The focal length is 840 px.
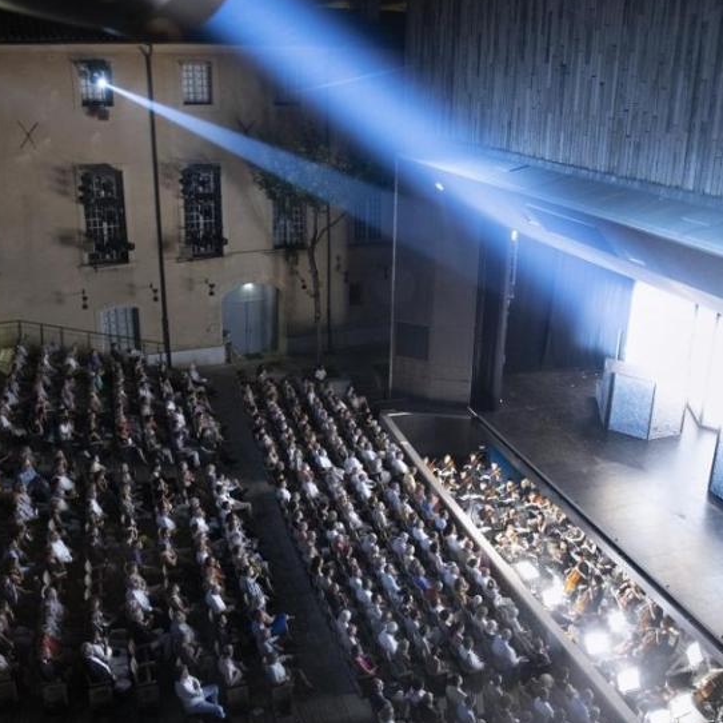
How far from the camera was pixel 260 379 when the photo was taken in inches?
867

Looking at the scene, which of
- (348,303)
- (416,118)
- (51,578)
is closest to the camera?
(51,578)

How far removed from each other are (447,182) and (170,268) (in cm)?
940

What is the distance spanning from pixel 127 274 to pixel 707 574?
17176 mm

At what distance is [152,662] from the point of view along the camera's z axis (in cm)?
1221

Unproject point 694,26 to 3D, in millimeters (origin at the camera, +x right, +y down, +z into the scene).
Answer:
(5145, -5186, 12926)

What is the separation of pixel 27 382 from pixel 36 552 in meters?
7.43

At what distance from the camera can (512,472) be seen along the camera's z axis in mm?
20868

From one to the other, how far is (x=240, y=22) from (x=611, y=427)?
48.5 ft

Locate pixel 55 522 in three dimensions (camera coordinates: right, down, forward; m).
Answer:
(-5.41, 2.84, 14.95)

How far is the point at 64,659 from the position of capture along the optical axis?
39.9ft

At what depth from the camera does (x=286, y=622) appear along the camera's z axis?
13442 millimetres

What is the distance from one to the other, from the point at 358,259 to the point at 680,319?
1085cm

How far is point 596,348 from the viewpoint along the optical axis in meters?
24.8

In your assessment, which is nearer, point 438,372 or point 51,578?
point 51,578

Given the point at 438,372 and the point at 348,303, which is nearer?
the point at 438,372

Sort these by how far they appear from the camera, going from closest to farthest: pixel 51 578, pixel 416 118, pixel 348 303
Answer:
1. pixel 51 578
2. pixel 416 118
3. pixel 348 303

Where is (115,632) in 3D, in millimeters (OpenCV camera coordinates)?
(-3738, 4122, 12875)

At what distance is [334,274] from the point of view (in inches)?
1081

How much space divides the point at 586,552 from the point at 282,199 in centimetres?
1367

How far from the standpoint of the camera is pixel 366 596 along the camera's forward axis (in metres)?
13.6

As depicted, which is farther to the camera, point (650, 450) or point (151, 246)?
point (151, 246)

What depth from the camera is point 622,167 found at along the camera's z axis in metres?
14.9
